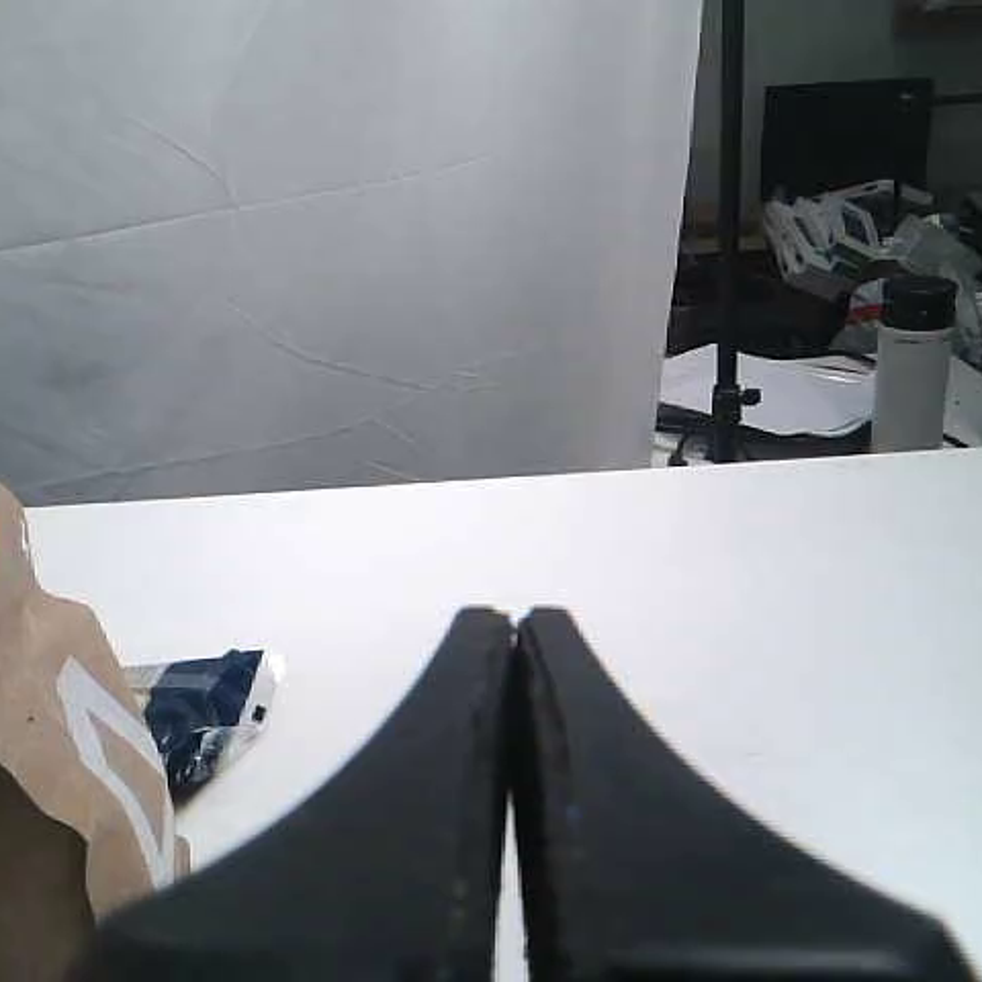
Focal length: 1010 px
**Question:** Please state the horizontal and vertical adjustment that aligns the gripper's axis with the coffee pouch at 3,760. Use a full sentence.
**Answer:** It's 4.8 inches to the left and 3.4 inches down in the gripper's frame.

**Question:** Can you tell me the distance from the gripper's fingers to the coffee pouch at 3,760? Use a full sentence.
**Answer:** The separation between the fingertips and the coffee pouch at 3,760 measures 7.3 inches.

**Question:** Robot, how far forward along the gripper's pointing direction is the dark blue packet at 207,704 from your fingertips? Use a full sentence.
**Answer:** Along the gripper's pointing direction, the dark blue packet at 207,704 lies ahead of the fingertips by 11.1 inches.

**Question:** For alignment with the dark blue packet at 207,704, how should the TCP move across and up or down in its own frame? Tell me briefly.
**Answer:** Shift 5.0 inches to the left and 7.5 inches down.

